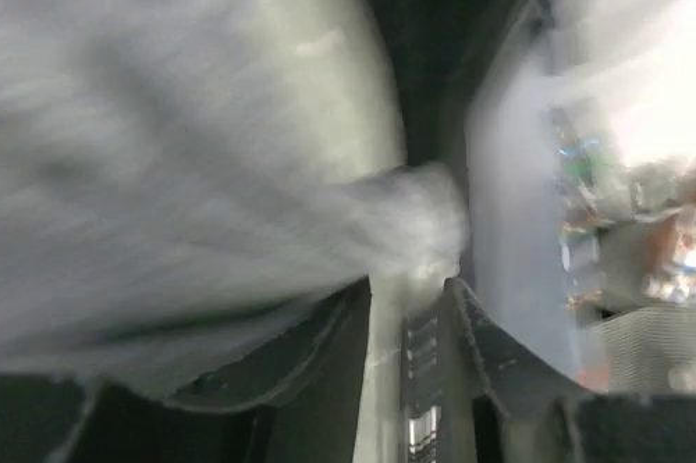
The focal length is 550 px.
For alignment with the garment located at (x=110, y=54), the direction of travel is left.
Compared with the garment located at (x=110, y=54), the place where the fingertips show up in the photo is lower.
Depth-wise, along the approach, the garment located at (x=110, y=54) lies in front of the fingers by 2.9 inches.
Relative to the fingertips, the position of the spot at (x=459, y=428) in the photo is lower.
